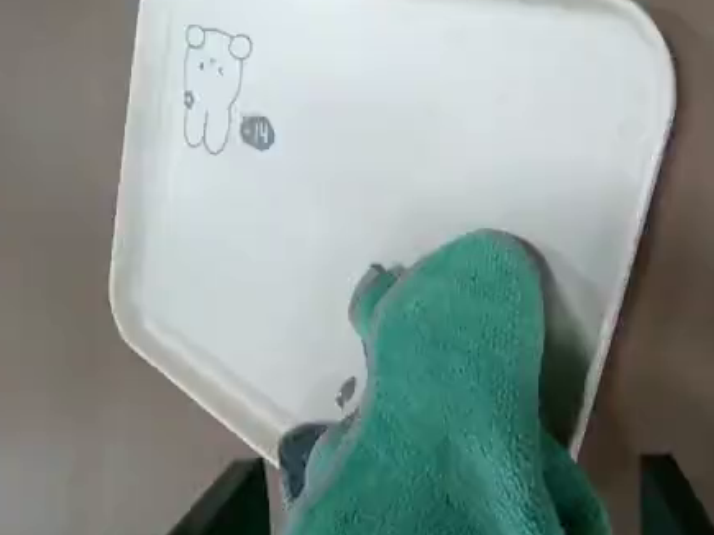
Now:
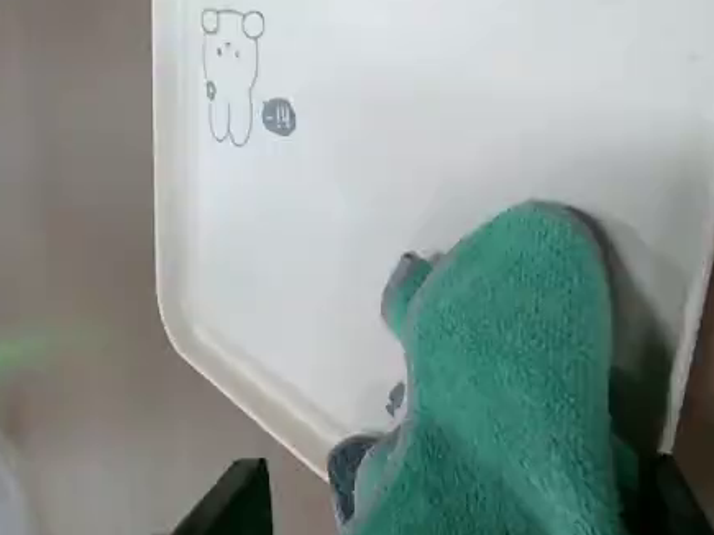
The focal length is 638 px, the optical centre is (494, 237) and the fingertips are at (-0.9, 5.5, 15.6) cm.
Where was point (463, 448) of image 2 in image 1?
[414, 427]
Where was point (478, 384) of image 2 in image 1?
[433, 374]
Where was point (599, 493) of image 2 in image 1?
[528, 455]
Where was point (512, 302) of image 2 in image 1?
[467, 310]
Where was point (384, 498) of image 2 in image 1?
[338, 472]
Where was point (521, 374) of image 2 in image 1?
[471, 366]
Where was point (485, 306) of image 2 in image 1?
[442, 311]
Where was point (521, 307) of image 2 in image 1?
[474, 314]
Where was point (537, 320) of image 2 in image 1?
[487, 325]
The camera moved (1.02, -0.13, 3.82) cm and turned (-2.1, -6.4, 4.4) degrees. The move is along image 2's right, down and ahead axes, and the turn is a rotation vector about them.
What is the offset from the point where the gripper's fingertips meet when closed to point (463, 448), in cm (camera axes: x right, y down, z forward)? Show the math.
Match in image 1: (414, 427)
Lens distortion: small
With the camera's turn undone = (414, 427) rotated by (2.1, 6.4, -4.4) degrees = (500, 403)
Shift in y = 403 - 448 = -45 px
Pixels from centre = 403 - 237 = 166 px
Depth = (focal length * move down - pixels from centre * move ahead) / shift = (638 * (-0.13) - 166 * 3.82) / (-45) = (-82.94 - 634.12) / (-45) = -717.06 / (-45) = 15.9 cm
Right of the camera = (x - centre x) * depth / focal length = (463 - 494) * 15.9 / 638 = -0.8 cm
Down from the camera = (y - centre y) * depth / focal length = (448 - 237) * 15.9 / 638 = 5.3 cm
From the fingertips = (right, down, depth) - fingertips = (-0.8, 5.3, 15.9) - (-0.9, 5.5, 15.6) = (0.1, -0.2, 0.3) cm
Would closing now pinch that exact spot? yes
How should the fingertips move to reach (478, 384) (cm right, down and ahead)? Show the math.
Match in image 1: (433, 374)
Lens distortion: small
With the camera's turn undone = (433, 374) rotated by (2.1, 6.4, -4.4) degrees = (514, 351)
Shift in x = 514 - 478 = 36 px
Pixels from centre = 514 - 494 = 20 px
Depth = (focal length * move right - pixels from centre * move ahead) / shift = (638 * 1.02 - 20 * 3.82) / 36 = (650.76 - 76.4) / 36 = 574.36 / 36 = 16.0 cm
Right of the camera = (x - centre x) * depth / focal length = (478 - 494) * 16.0 / 638 = -0.4 cm
Down from the camera = (y - centre y) * depth / focal length = (384 - 237) * 16.0 / 638 = 3.7 cm
From the fingertips = (right, down, depth) - fingertips = (-0.4, 3.7, 16.0) - (-0.9, 5.5, 15.6) = (0.5, -1.8, 0.4) cm
Would closing now pinch that exact spot? maybe
